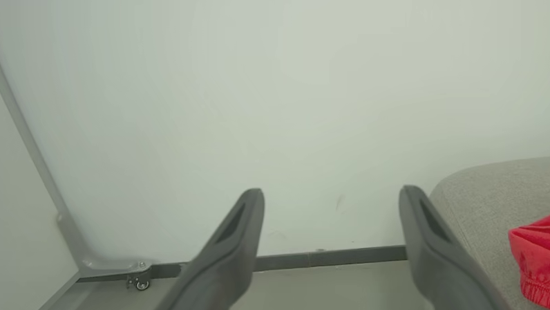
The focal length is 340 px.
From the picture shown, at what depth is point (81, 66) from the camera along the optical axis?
0.850 metres

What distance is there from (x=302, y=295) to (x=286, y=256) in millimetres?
130

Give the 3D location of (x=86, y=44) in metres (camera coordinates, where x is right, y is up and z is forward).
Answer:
(-0.418, 0.244, 0.828)

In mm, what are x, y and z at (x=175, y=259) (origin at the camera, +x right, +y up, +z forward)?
(-290, -306, 1011)

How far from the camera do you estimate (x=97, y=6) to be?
79.2cm

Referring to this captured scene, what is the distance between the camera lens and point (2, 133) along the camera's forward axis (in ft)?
2.895

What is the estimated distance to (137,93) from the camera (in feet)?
2.775

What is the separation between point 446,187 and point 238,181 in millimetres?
512

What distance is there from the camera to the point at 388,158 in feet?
2.559

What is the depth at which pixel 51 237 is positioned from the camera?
0.952 m

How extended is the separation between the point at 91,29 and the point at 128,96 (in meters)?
0.157

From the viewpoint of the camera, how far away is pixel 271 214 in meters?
0.893

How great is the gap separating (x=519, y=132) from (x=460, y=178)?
312mm

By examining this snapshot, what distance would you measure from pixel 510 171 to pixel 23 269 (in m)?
1.067

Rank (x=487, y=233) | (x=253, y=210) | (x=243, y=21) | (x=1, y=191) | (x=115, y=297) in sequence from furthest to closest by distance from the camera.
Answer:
(x=115, y=297) → (x=1, y=191) → (x=243, y=21) → (x=487, y=233) → (x=253, y=210)

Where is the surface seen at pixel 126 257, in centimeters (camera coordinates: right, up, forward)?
(-43.9, -30.5, 104.1)

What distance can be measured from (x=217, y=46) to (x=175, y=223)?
48.9 cm

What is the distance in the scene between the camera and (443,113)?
2.363 ft

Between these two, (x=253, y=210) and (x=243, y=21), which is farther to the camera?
(x=243, y=21)

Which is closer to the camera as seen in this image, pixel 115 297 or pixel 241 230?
pixel 241 230

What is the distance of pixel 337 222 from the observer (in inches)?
34.18

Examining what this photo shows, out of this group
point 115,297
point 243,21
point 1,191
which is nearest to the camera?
point 243,21

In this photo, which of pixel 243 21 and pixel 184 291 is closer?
pixel 184 291
